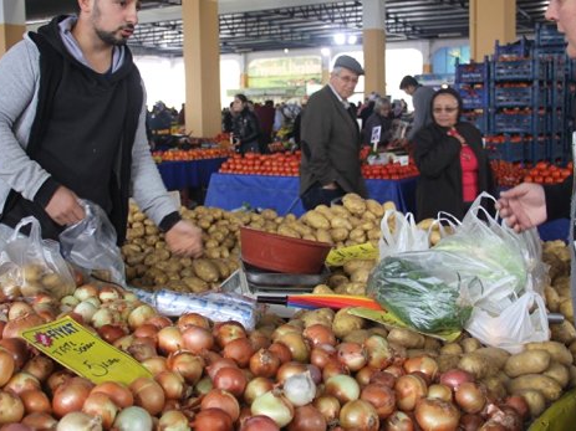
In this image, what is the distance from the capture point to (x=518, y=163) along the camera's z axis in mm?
9426

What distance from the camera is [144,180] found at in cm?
282

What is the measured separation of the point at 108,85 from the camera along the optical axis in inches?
101

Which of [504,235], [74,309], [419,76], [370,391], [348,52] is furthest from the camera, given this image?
[348,52]

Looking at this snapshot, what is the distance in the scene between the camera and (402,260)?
2.22m

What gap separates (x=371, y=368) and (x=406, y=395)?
0.16 meters

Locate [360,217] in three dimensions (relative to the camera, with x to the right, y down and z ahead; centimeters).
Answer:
(38, 1, 386)

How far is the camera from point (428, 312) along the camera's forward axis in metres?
2.02

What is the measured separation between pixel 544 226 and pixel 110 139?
4.87m

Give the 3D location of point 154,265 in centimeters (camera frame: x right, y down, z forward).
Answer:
(-61, 23, 336)

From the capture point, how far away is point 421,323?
2009mm

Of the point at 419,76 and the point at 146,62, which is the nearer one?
the point at 419,76

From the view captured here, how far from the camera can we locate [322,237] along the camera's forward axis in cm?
360

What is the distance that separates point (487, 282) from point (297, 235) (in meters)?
1.61

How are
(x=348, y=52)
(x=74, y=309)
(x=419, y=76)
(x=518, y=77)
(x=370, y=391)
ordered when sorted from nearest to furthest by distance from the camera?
(x=370, y=391) → (x=74, y=309) → (x=518, y=77) → (x=419, y=76) → (x=348, y=52)

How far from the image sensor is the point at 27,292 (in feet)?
6.90

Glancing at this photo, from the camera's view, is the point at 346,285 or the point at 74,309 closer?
the point at 74,309

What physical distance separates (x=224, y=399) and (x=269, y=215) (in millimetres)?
2891

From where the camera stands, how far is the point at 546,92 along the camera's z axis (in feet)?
31.2

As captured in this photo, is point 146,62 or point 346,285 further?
point 146,62

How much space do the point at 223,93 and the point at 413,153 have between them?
37.3 meters

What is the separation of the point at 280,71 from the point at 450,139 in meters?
34.6

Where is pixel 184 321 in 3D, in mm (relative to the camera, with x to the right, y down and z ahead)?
(-252, 258, 1792)
